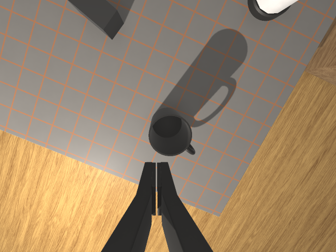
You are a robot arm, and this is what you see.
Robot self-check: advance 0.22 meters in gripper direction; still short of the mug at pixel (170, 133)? yes
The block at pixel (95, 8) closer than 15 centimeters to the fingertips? no
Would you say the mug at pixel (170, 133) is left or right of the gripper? The mug at pixel (170, 133)? right.
